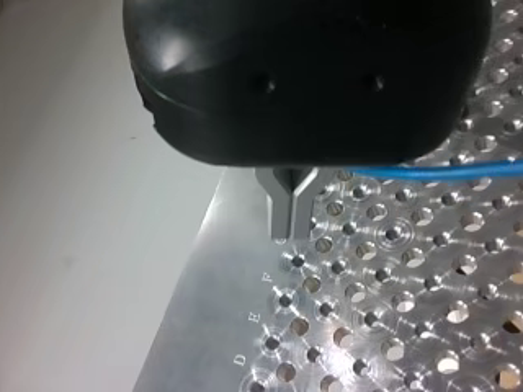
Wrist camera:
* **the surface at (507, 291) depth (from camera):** 191 mm
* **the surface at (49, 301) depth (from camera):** 1236 mm
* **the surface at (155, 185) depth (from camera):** 1301 mm
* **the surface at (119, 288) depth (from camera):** 1171 mm
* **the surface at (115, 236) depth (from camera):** 1265 mm
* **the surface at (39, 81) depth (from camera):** 1822 mm
